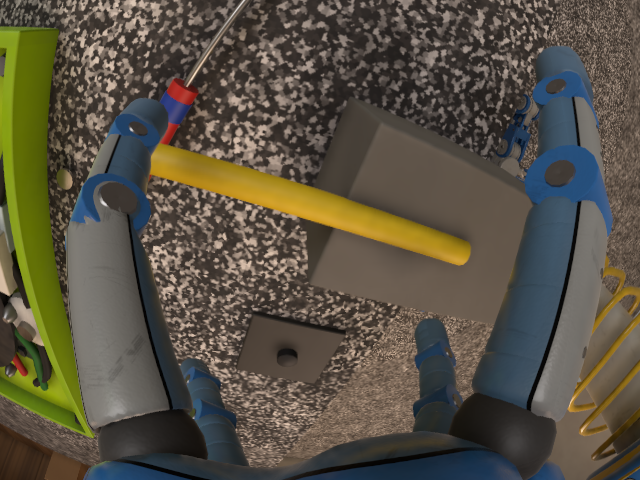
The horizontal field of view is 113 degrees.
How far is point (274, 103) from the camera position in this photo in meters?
0.224

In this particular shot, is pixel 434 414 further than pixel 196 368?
No

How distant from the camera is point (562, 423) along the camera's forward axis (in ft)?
7.045

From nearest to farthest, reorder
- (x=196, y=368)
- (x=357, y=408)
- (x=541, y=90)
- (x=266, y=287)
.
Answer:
(x=541, y=90) < (x=196, y=368) < (x=266, y=287) < (x=357, y=408)

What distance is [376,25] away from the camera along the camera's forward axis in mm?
195

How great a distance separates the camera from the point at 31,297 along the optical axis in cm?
24.3

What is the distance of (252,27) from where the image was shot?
19.2 cm

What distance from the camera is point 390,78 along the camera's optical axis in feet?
0.713

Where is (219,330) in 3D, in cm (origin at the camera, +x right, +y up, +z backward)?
(-11.4, -10.2, -34.5)

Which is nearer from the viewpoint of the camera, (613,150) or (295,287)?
(295,287)

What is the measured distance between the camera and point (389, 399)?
1.778 meters

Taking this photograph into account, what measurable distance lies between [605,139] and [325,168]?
146.6 centimetres

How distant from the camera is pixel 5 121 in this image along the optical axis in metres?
0.152

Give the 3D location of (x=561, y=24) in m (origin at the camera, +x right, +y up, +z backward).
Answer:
(0.843, 0.753, -0.729)

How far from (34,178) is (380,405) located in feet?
6.676

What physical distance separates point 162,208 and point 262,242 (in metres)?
0.096

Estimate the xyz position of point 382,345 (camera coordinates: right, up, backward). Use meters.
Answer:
(0.299, -0.505, -1.478)

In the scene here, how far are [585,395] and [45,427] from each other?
3.657m

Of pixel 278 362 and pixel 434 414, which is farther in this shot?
pixel 278 362

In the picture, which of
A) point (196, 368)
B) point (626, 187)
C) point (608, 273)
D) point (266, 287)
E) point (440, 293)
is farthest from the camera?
point (626, 187)

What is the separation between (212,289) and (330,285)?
0.171 meters

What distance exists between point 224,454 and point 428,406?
0.263 ft

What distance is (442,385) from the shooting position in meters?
0.125
